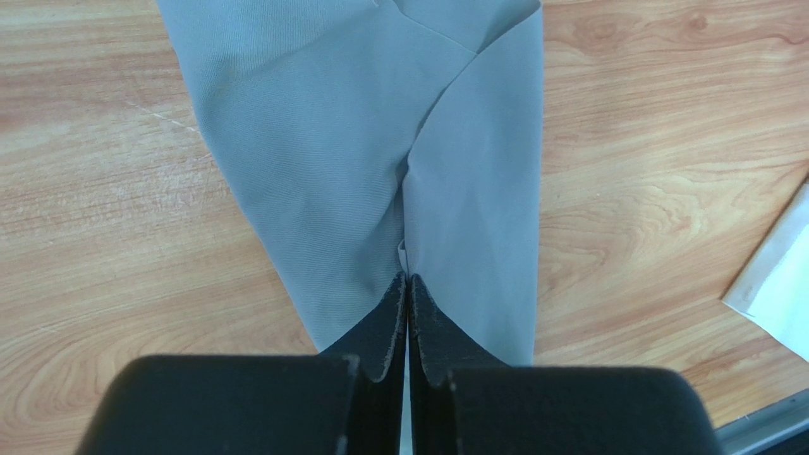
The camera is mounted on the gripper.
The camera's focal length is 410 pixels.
I need to line up with the grey underwear near 380,142. How far sideways? I need it in meters.
left 0.010
how far is the grey underwear near 380,142 in front of gripper along the direction its pointing
I need it in meters. Digits only.
0.030
